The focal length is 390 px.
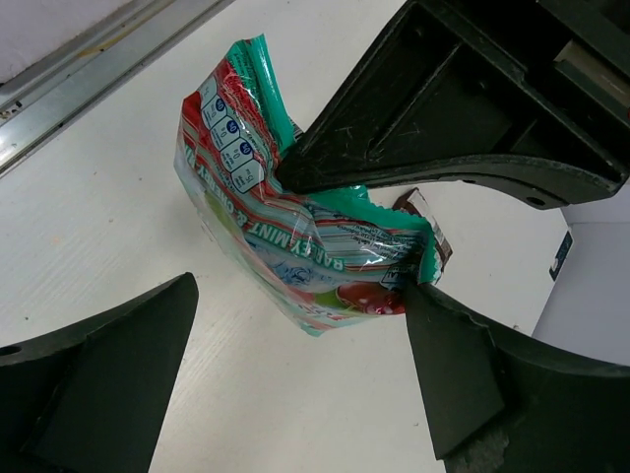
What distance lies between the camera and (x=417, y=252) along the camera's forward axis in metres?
0.141

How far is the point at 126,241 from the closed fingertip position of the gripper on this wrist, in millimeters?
222

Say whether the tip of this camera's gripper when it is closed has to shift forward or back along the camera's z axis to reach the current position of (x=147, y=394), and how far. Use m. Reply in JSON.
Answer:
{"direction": "back", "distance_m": 0.042}

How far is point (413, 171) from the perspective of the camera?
0.478ft

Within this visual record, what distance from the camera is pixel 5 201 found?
0.878 feet

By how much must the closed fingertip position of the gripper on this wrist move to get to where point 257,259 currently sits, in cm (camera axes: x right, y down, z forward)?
(-1.7, -1.0, 0.7)

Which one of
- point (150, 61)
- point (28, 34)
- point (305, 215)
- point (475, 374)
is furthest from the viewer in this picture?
point (150, 61)

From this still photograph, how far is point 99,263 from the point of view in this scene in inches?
11.92

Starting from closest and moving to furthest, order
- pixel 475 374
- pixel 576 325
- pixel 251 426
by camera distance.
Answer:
1. pixel 475 374
2. pixel 251 426
3. pixel 576 325

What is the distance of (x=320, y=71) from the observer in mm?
417

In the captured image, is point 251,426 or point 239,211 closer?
point 239,211

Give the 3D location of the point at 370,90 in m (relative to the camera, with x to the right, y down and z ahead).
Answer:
(0.021, -0.057, 0.145)

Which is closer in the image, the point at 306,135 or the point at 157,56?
the point at 306,135

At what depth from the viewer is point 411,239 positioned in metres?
0.139

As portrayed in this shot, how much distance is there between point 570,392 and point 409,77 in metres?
0.122

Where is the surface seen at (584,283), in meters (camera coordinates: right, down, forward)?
(0.506, 0.077, 0.718)

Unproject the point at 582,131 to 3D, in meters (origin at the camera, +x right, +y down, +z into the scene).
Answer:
(0.092, -0.038, 0.131)

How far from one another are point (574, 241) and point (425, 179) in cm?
79.9

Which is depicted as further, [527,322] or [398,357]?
[527,322]

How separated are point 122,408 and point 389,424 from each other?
472mm

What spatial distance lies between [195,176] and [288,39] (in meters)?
0.295

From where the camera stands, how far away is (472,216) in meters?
0.586

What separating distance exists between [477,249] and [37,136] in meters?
0.563

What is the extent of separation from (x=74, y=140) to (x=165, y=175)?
0.071m

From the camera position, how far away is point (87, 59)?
296 millimetres

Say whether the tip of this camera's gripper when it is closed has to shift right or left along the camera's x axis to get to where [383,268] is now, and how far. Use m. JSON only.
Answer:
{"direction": "right", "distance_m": 0.031}

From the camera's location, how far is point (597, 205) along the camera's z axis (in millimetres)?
750
